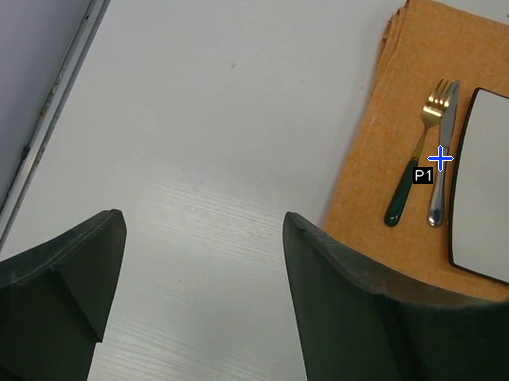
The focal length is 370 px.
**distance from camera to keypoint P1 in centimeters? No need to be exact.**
43 centimetres.

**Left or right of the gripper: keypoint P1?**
Right.

